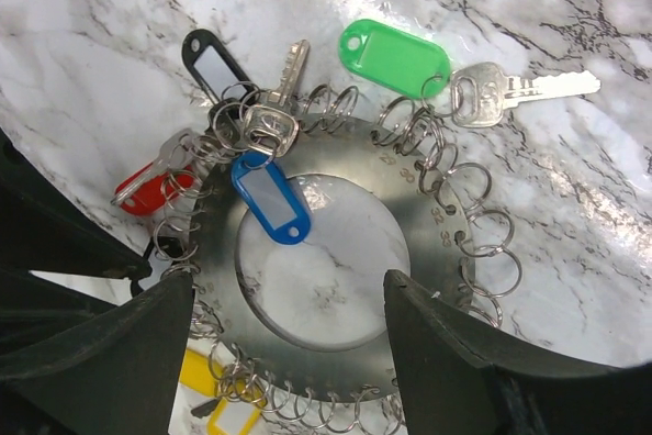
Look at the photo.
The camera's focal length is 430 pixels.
Out of the green tag at column 378, row 52 and the blue tag at column 262, row 188, which is closer to where the gripper's fingertips are?
the blue tag
Say right or left: where are the gripper jaws relative to the numbered metal plate at column 346, row 155 in the photo?
left
Would the fingertips stop short of being level with the numbered metal plate at column 346, row 155 if the gripper moved 33mm the way it points?
yep
Which direction, right or left, gets the green tag at column 378, row 52 over to the yellow tag at column 194, row 376?
left
The silver key at column 499, row 92 left of the hand?
nope
To get to the blue tag at column 262, row 188, does the silver key at column 499, row 92 need to travel up or down in the frame?
down
Using the green tag at column 378, row 52 as the anchor, which vertical direction in the image is the yellow tag at column 194, row 376? Answer up or down.
down
